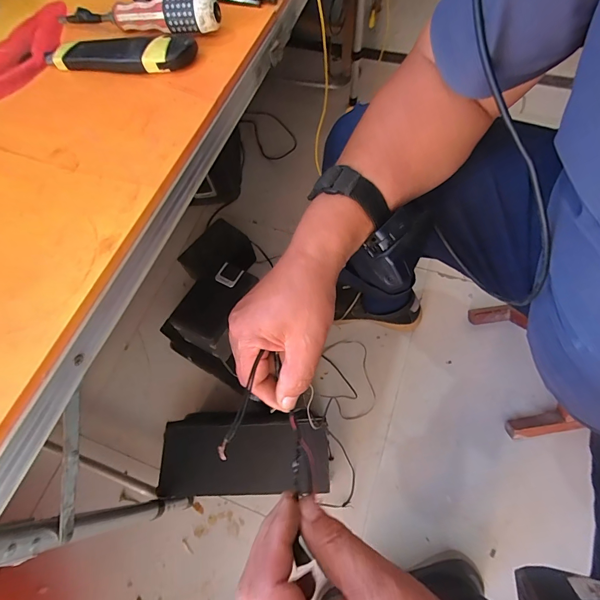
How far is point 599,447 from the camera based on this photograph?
0.346 metres

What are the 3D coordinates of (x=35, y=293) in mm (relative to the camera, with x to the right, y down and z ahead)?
(-186, -5, 243)

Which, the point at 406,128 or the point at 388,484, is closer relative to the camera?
the point at 406,128

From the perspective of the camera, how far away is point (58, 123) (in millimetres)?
311

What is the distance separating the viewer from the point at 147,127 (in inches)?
12.11

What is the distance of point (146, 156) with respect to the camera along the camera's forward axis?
0.293 metres

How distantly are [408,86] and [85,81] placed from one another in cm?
30.9

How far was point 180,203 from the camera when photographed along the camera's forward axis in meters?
0.313

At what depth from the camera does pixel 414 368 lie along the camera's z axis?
738mm

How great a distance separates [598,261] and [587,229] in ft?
0.070

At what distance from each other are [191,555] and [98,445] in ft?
0.909

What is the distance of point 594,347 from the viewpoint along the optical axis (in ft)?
0.809

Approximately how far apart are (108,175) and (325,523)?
0.992 feet

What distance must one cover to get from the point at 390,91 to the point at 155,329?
0.685m

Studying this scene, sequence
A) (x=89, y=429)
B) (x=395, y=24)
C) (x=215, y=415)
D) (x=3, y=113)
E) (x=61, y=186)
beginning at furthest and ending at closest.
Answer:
(x=395, y=24) → (x=89, y=429) → (x=215, y=415) → (x=3, y=113) → (x=61, y=186)

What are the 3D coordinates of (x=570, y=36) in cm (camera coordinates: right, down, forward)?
(16.5, -16.1, 21.1)

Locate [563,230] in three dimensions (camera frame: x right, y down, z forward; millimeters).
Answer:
(188, -50, 247)

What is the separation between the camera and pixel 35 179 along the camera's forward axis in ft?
0.945

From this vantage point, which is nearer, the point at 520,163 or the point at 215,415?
the point at 520,163

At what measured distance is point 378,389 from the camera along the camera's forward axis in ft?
2.364

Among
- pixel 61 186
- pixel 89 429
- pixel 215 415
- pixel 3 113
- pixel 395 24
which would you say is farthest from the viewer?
pixel 395 24

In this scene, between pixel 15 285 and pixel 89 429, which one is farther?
pixel 89 429

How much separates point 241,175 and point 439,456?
2.653 ft
